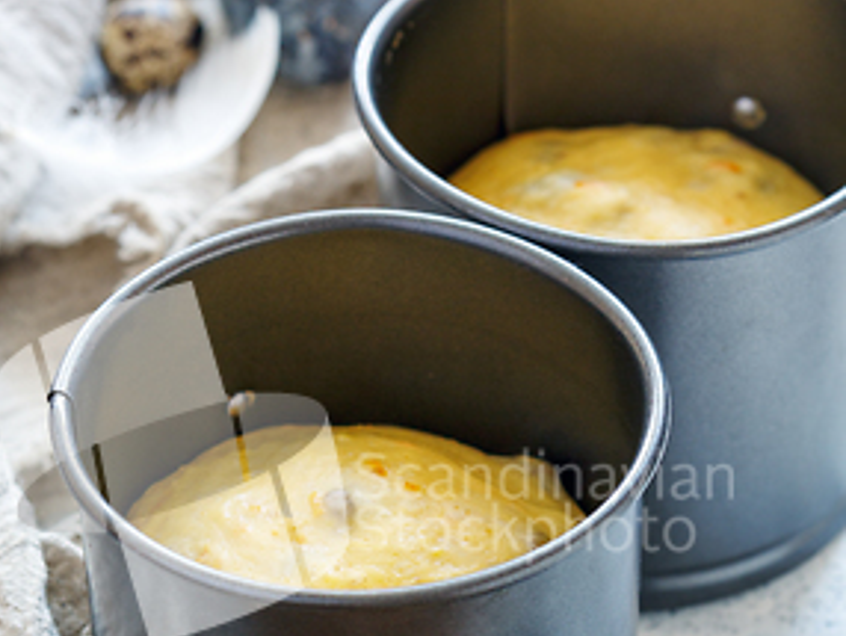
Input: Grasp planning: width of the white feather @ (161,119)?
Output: Close to 1.0 in.
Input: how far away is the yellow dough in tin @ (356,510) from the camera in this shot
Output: 20.1 in, roughly.
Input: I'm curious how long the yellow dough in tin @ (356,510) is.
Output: 3.8 in, roughly.
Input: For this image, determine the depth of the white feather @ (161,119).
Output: The white feather @ (161,119) sits about 27.1 in away.
